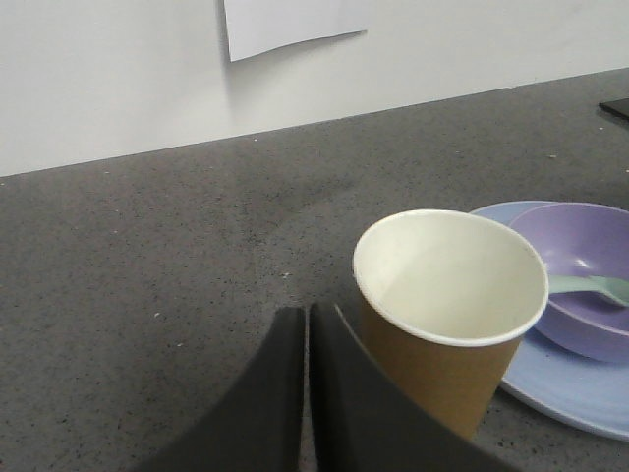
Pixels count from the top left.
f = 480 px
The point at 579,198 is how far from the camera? 19 inches
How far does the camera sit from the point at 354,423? 3 inches
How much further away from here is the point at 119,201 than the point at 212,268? 4 inches
